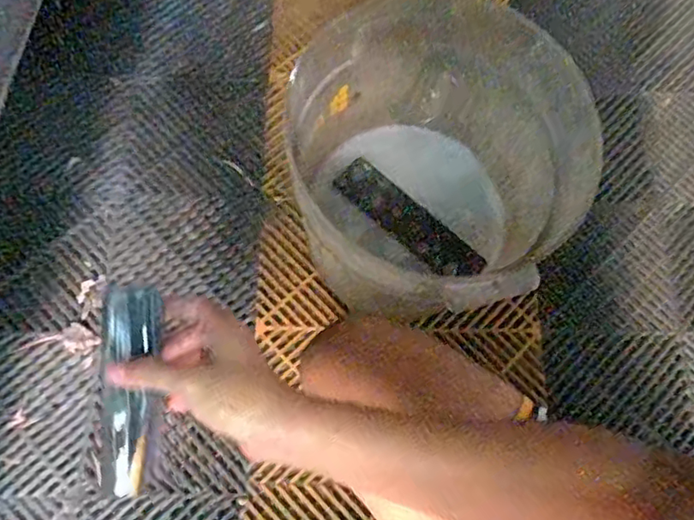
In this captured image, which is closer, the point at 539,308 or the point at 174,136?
the point at 539,308

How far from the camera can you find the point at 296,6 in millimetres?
912

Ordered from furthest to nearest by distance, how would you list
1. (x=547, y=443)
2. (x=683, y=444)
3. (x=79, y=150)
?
(x=79, y=150), (x=683, y=444), (x=547, y=443)

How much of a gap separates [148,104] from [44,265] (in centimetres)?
27.1

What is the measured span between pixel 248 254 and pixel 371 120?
248 mm

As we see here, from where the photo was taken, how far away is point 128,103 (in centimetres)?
86.4

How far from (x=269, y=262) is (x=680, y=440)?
23.10 inches

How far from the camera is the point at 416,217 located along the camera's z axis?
75.4 cm

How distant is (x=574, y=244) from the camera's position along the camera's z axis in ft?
2.655

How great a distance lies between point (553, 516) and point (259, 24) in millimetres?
805

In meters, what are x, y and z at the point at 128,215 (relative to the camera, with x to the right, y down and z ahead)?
(-0.302, -0.062, 0.824)

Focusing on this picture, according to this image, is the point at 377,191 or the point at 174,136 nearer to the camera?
the point at 377,191

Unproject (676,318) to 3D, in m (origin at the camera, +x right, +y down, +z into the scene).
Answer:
(0.457, 0.081, 0.801)

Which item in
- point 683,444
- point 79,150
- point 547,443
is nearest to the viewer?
point 547,443

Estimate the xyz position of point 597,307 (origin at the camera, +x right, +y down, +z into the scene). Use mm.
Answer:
(343, 66, 794)

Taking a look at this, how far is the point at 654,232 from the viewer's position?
829 millimetres

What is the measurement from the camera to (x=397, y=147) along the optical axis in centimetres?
83.9

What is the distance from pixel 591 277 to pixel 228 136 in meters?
0.553

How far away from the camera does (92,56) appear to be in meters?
0.862

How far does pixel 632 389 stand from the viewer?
2.511ft

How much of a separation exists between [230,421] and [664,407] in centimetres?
62.4

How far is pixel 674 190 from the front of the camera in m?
0.871

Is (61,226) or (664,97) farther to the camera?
(664,97)
